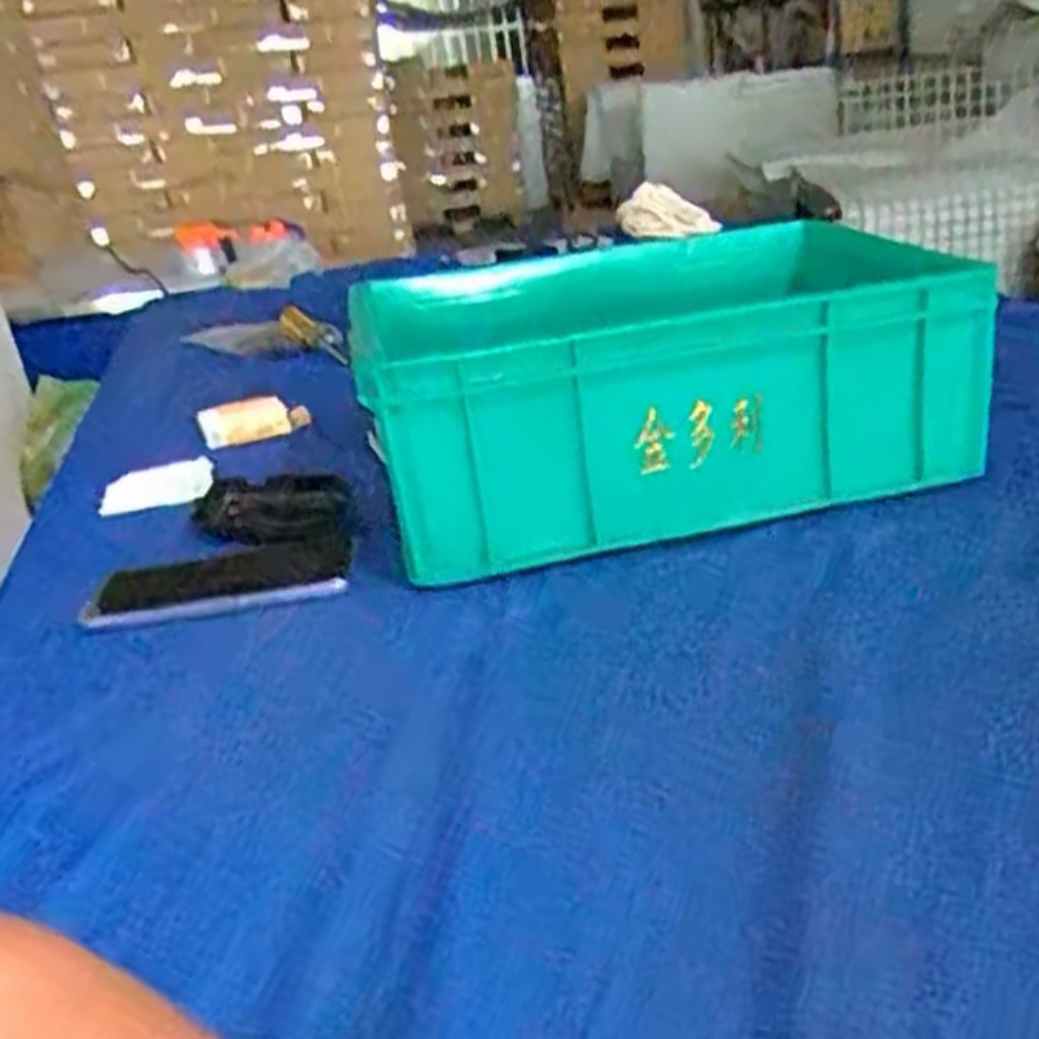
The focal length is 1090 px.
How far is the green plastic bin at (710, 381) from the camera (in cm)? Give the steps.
Edges: (376, 438), (995, 353)
Physical size ≈ 48.1 cm
Apparent size = √((995 − 376)² + (438 − 353)²) = 625 px
Depth = focal length × physical size / apparent size = 1090 × 48.1 / 625 = 83.9 cm
